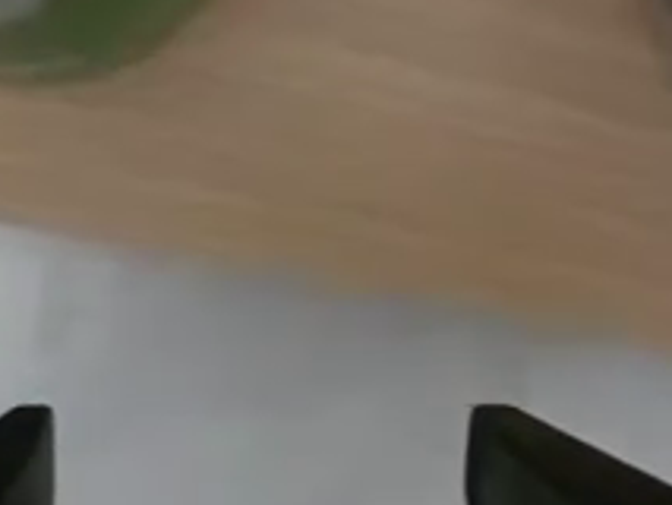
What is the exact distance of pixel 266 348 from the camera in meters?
0.217

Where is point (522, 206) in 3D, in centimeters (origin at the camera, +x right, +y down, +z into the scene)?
(2.9, -0.7, 17.2)

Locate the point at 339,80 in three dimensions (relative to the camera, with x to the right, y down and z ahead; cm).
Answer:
(0.0, -2.8, 16.8)

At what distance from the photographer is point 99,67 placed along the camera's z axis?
0.151 m

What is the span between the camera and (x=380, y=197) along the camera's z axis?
170 millimetres

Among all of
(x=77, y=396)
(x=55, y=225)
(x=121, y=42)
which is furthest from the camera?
(x=77, y=396)

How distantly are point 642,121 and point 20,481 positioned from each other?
123 millimetres

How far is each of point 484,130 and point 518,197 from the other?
0.012m

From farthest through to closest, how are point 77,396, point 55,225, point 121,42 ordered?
point 77,396
point 55,225
point 121,42

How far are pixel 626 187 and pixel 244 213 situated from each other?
60 mm

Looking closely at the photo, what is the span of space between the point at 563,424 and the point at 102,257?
4.02 inches

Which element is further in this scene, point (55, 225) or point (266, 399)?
point (266, 399)

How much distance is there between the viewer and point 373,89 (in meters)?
0.169

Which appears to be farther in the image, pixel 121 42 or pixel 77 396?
pixel 77 396

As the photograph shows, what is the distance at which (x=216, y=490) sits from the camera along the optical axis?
217 millimetres

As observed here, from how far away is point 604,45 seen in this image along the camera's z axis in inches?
6.78

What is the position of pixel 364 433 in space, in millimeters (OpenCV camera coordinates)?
(5, 38, 220)

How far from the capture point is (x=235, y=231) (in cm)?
16.8

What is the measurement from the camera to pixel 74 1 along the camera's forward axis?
4.40 inches

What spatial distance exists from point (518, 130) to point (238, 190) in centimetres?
4.5

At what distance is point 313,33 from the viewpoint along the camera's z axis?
6.59 inches

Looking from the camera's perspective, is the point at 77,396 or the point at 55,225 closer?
the point at 55,225
